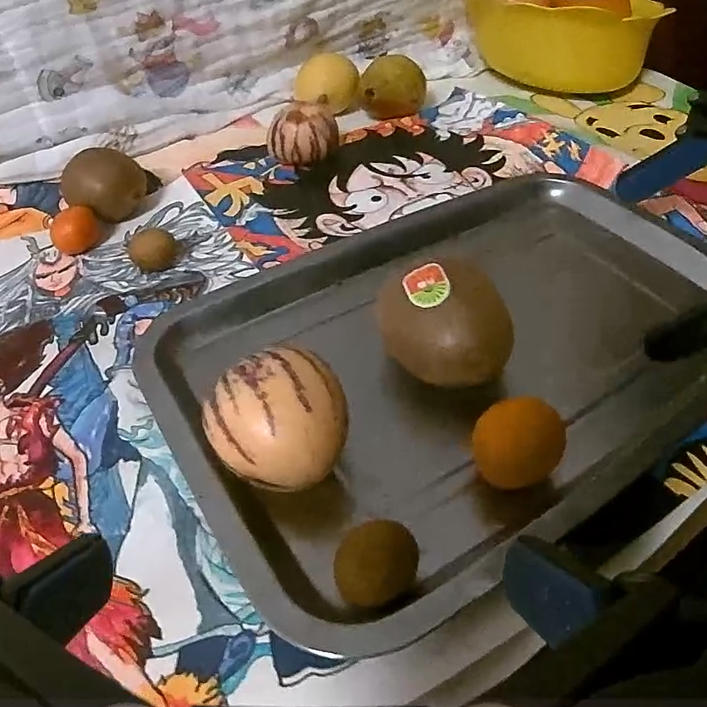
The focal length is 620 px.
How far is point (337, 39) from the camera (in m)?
0.51
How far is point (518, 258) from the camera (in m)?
0.33
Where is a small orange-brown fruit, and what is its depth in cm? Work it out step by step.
Position in the image: (517, 435)
Edges: (519, 397), (519, 488)
Span in the image = 488 - 397 = 91 px
Physical span ≈ 3.4 cm
Depth = focal length · physical span / span in the image = 620 · 3.4 / 91 = 23.2 cm
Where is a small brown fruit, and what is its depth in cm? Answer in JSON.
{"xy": [101, 180], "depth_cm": 38.1}
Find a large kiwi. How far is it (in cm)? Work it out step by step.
Position in the image: (443, 322)
Edges: (425, 261), (464, 387)
Span in the image = √((464 - 425)² + (387 - 261)²) = 132 px
Physical span ≈ 5.6 cm
Depth = focal length · physical span / span in the image = 620 · 5.6 / 132 = 26.3 cm
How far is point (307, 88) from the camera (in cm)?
47.8
